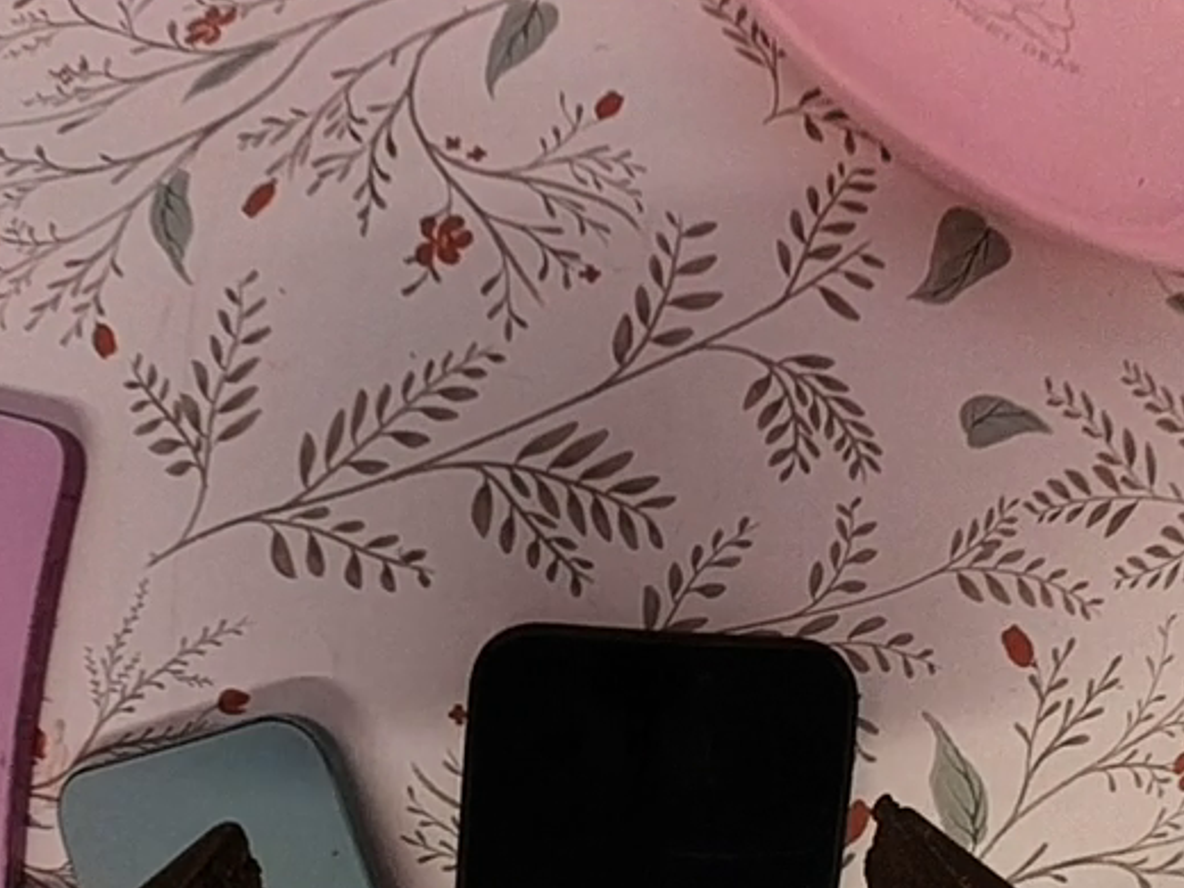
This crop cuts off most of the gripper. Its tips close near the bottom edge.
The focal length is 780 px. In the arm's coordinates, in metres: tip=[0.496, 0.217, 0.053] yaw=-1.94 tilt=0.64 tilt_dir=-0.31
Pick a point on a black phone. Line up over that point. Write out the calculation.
Black phone: at (654, 807)
Where the gripper would land: (573, 805)
Offset right in the picture ≈ 0.015 m
Offset up in the picture ≈ -0.001 m
Picture right, in the arm's axes = (cos(yaw), sin(yaw)) = (cos(-1.94), sin(-1.94)) = (-0.361, -0.933)
Picture up, in the arm's axes = (-sin(yaw), cos(yaw)) = (0.933, -0.361)
Move = offset right · picture right + offset up · picture up = 0.015 · (-0.361, -0.933) + (-0.001) · (0.933, -0.361) = (-0.006, -0.014) m
Target = tip + move = (0.496, 0.217) + (-0.006, -0.014) = (0.490, 0.203) m
Distance to move = √((-0.006)² + (-0.014)²) = 0.015 m
Lined up to begin with (within 0.02 m)? 0.015 < 0.02, so yes
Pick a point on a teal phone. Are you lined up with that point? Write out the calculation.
Teal phone: at (265, 773)
Where the gripper would land: (573, 805)
Offset right in the picture ≈ -0.058 m
Offset up in the picture ≈ 0.004 m
Picture right, in the arm's axes = (cos(yaw), sin(yaw)) = (cos(-1.94), sin(-1.94)) = (-0.361, -0.933)
Picture up, in the arm's axes = (-sin(yaw), cos(yaw)) = (0.933, -0.361)
Move = offset right · picture right + offset up · picture up = -0.058 · (-0.361, -0.933) + 0.004 · (0.933, -0.361) = (0.025, 0.053) m
Target = tip + move = (0.496, 0.217) + (0.025, 0.053) = (0.521, 0.270) m
Distance to move = √(0.025² + 0.053²) = 0.059 m
Lined up (within 0.02 m)? 0.059 ≥ 0.02, so no
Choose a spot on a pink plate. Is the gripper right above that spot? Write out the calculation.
Pink plate: at (1075, 76)
Where the gripper would land: (573, 805)
Offset right in the picture ≈ 0.142 m
Offset up in the picture ≈ 0.167 m
Picture right, in the arm's axes = (cos(yaw), sin(yaw)) = (cos(-1.94), sin(-1.94)) = (-0.361, -0.933)
Picture up, in the arm's axes = (-sin(yaw), cos(yaw)) = (0.933, -0.361)
Move = offset right · picture right + offset up · picture up = 0.142 · (-0.361, -0.933) + 0.167 · (0.933, -0.361) = (0.105, -0.193) m
Target = tip + move = (0.496, 0.217) + (0.105, -0.193) = (0.601, 0.024) m
Distance to move = √(0.105² + (-0.193)²) = 0.220 m
Lined up (within 0.02 m)? 0.220 ≥ 0.02, so no
